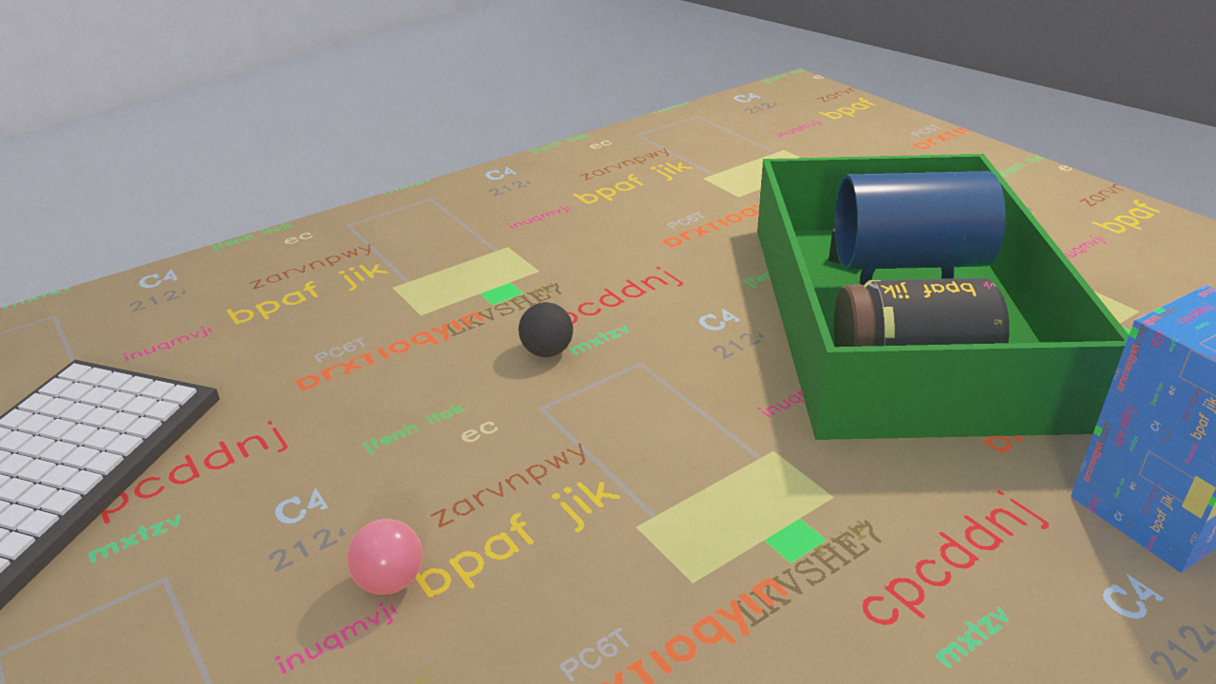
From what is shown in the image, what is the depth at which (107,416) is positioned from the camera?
664mm

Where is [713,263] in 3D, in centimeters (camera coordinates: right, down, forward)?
(9.6, -7.1, 85.1)

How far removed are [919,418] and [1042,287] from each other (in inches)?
7.03

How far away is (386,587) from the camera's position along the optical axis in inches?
20.86

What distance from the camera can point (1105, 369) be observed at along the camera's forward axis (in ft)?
2.028

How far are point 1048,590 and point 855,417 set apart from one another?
0.523 ft

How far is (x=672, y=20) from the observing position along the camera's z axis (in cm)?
365.9

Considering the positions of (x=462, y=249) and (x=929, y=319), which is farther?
(x=462, y=249)

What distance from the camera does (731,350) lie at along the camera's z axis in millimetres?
741

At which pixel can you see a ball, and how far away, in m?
(545,330), 0.711 m

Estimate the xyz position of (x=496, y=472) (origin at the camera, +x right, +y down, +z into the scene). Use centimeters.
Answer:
(-7.5, 8.8, 63.3)

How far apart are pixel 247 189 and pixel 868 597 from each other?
233.2 centimetres

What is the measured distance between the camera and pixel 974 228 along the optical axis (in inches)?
28.16

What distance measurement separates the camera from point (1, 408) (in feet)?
2.301

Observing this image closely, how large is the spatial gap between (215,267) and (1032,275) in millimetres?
708

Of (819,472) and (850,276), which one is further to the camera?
(850,276)

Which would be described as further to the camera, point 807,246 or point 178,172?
point 178,172

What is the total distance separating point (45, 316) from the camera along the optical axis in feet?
2.637
